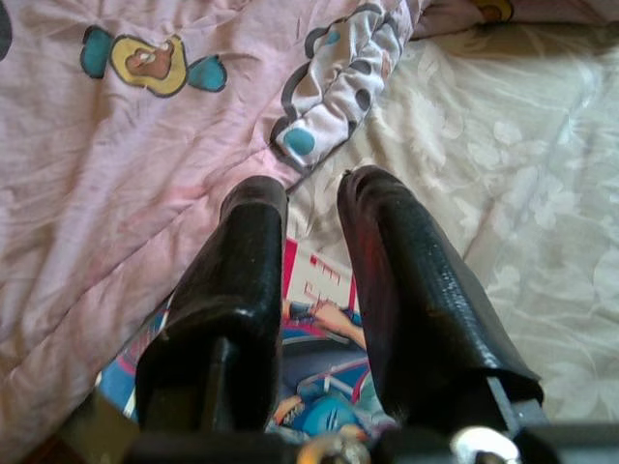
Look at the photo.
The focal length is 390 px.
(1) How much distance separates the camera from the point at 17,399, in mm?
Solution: 234 millimeters
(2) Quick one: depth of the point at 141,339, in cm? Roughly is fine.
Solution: 24 centimeters
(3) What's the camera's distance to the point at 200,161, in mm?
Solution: 305 millimeters
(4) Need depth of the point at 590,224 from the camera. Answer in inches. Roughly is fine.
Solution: 13 inches
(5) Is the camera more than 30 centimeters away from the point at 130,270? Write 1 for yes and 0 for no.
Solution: 0
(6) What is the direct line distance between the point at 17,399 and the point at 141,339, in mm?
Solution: 80 millimeters
